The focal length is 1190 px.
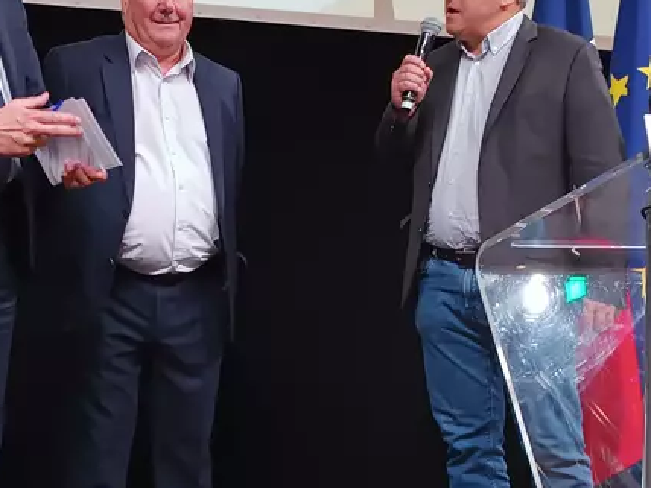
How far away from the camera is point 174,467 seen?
9.11 ft

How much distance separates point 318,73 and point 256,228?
54 cm

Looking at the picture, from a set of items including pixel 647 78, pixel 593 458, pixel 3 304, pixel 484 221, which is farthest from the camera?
pixel 647 78

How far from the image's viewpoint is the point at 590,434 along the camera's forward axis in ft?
6.26

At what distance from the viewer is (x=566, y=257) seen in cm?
189

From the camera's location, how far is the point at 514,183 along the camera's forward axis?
2.65 meters

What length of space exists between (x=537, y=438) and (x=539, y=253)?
28 centimetres

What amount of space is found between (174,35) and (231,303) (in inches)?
25.0

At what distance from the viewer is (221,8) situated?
3312mm

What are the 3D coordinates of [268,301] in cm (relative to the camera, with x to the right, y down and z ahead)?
(-18, 18, 381)

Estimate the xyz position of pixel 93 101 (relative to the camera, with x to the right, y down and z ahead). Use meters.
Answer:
(-0.53, -0.33, 2.69)

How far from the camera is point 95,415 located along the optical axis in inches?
106

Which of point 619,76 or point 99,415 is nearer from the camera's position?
point 99,415

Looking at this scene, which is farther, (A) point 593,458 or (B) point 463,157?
(B) point 463,157

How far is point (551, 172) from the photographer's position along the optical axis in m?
2.66

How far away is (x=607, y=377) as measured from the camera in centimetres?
196

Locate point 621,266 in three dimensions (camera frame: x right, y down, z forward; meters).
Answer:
(0.47, 0.04, 1.94)

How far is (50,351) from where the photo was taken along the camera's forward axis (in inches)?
130

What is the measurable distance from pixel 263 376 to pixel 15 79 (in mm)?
1764

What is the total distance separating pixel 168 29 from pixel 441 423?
3.58 ft

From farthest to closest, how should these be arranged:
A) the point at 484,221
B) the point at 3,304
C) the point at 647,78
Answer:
1. the point at 647,78
2. the point at 484,221
3. the point at 3,304

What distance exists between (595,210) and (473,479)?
105cm
